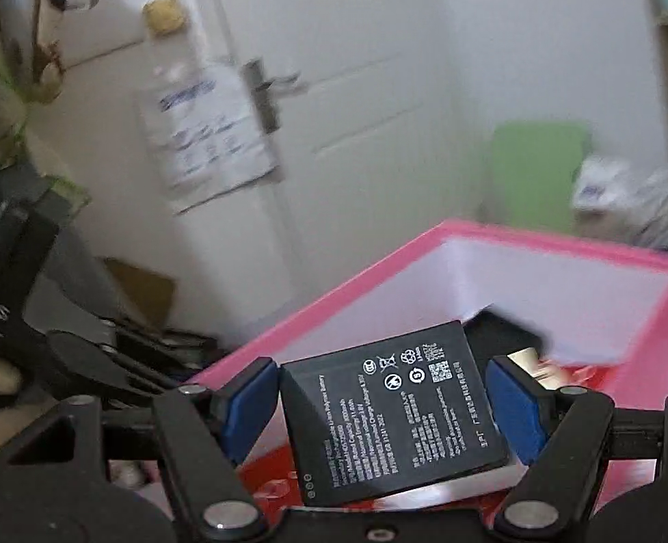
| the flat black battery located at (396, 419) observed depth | 13 cm |
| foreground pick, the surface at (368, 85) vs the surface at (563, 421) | the surface at (563, 421) |
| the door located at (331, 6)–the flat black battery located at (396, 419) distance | 145 cm |
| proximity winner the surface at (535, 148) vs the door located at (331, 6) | the door located at (331, 6) |
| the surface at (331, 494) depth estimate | 12 cm |
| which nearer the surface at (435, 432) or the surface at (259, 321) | the surface at (435, 432) |
